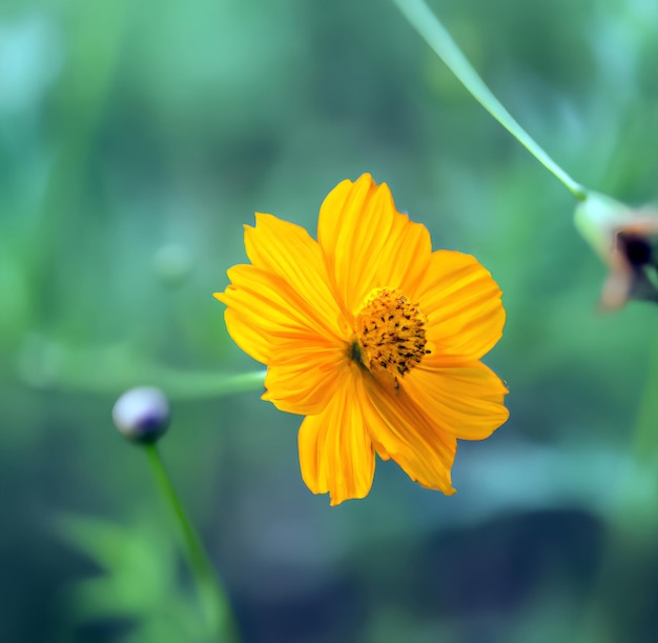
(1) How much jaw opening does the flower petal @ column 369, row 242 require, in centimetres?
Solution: 1.8 cm.
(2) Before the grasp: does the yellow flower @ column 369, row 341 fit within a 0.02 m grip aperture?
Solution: No.
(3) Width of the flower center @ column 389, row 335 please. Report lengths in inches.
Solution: 0.4 in.
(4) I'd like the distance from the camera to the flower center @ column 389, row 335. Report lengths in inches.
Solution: 7.6 in.
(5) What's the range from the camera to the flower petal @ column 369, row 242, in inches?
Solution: 7.6 in.
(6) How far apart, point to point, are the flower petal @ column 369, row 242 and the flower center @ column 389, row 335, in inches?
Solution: 0.6 in.
